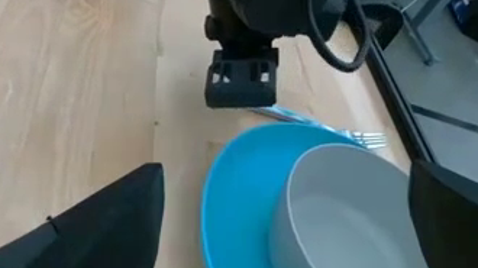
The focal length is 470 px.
**In its own camera frame, must the tool tip rise or drop to point straight at the plate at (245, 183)?**
I'd say down.

**The plate — how far ahead of the fingertips along the approach axis, in m? A rough figure will do.**
Still 0.23m.

